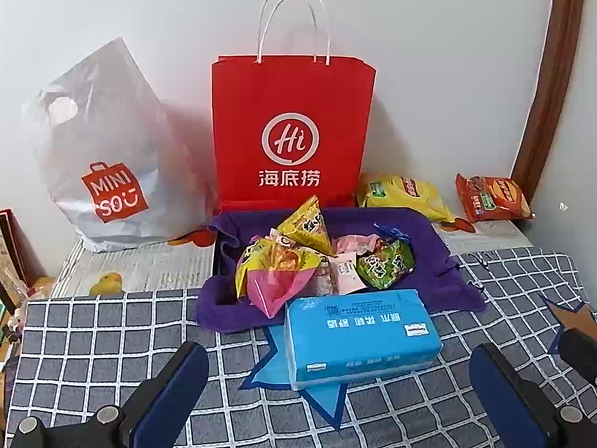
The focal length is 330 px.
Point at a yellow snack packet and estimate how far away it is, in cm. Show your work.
Location: (305, 226)
Edges: (285, 237), (325, 225)
Size in pixels = √((325 - 285)² + (237 - 225)²) = 42 px
Real size ≈ 5.7 cm
Distance from the camera = focal length · real size / size in pixels = 330 · 5.7 / 42 = 44.8 cm
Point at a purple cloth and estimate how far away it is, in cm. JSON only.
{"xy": [437, 278], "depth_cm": 46.6}
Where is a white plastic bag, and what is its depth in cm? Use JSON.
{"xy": [116, 172], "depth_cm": 36.7}
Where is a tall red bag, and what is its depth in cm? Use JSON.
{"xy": [290, 118], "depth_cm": 43.5}
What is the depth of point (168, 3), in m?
0.362
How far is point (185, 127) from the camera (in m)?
0.506
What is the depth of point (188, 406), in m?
0.088
